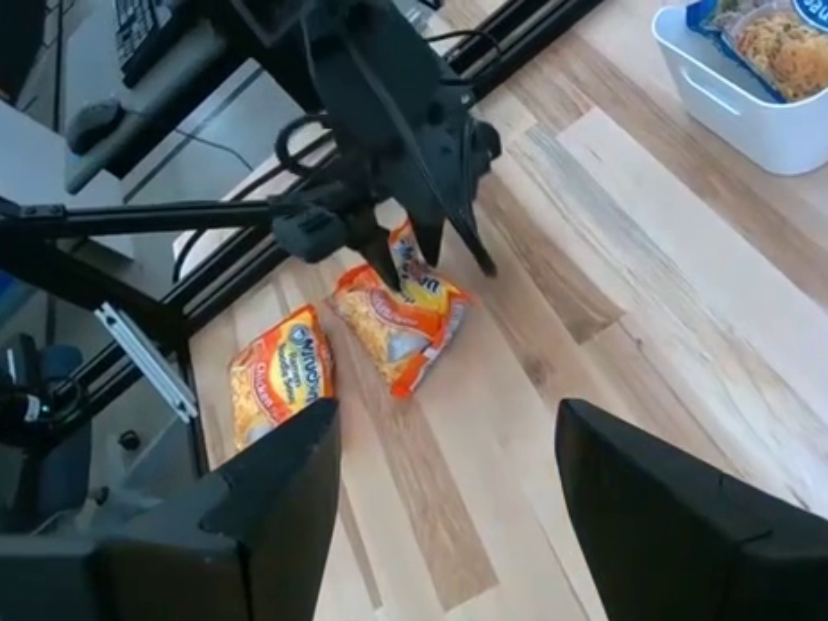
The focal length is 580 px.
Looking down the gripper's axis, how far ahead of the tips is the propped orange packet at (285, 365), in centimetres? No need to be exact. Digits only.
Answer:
39
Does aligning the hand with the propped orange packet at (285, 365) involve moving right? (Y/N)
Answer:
N
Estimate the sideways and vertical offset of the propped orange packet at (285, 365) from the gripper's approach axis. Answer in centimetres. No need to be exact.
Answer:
left by 11, down by 17
